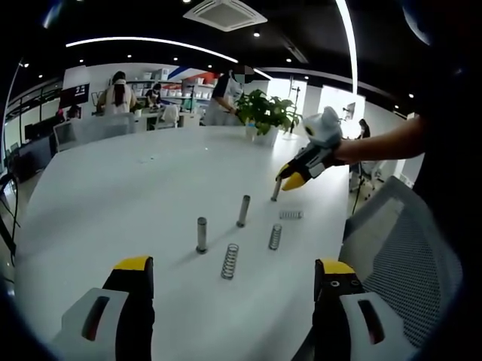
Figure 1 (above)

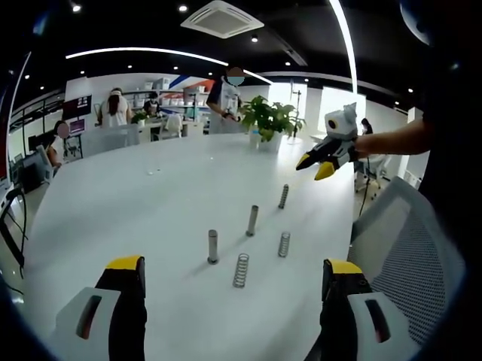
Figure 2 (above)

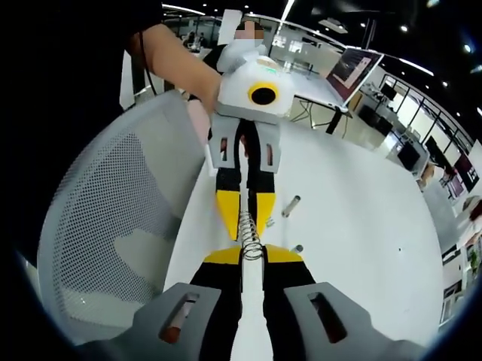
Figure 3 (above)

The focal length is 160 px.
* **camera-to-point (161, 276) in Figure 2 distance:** 174 millimetres
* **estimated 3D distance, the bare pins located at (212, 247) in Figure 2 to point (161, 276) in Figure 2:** 86 millimetres
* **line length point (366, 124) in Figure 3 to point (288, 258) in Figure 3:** 5128 millimetres
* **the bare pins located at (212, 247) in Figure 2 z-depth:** 197 millimetres
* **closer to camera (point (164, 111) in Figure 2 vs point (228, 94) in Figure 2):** point (228, 94) in Figure 2
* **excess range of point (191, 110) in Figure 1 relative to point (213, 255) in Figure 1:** 3309 millimetres
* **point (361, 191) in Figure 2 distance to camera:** 2721 millimetres
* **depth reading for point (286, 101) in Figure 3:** 134 millimetres
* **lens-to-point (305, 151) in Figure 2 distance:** 1133 millimetres
